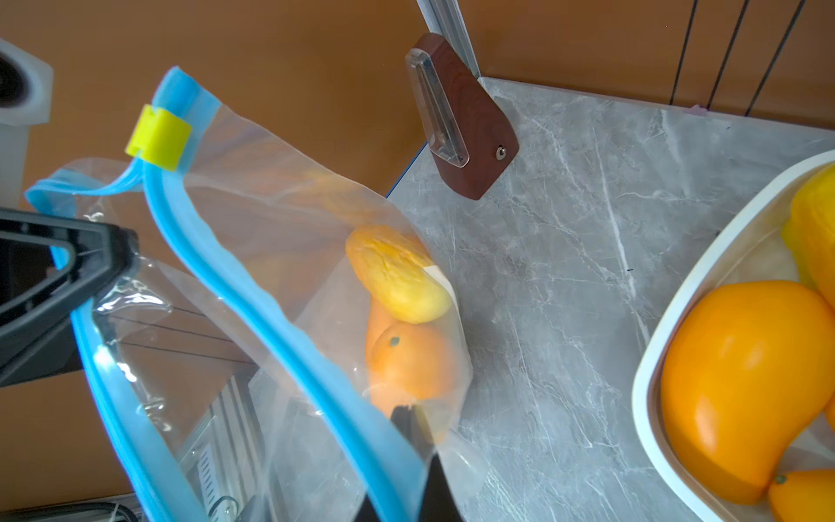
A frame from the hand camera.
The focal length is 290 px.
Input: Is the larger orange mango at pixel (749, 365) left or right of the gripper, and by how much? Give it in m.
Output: 0.238 m to the right
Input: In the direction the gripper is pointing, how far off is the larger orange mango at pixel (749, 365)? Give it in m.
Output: 0.090 m
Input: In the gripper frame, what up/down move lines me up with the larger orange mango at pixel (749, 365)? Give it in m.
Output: 0.068 m down
